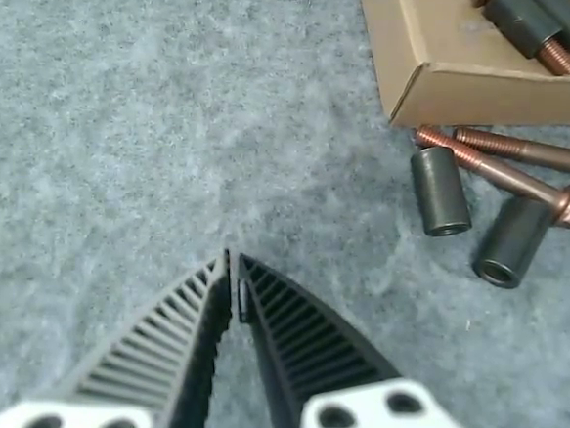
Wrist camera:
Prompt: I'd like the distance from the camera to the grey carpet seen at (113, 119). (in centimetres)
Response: The z-distance from the camera to the grey carpet seen at (113, 119) is 17.5 cm.

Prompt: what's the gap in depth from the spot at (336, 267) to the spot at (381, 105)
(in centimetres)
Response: Behind the spot at (336, 267), at a greater camera distance, sits the spot at (381, 105), by 2.6 cm.

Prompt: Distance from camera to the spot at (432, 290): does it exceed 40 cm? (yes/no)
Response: no

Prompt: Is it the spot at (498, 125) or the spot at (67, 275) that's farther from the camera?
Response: Between the spot at (498, 125) and the spot at (67, 275), the more distant from the lens is the spot at (498, 125).

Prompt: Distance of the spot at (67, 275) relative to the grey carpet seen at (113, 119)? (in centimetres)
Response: The grey carpet seen at (113, 119) and the spot at (67, 275) are 6.3 cm apart.

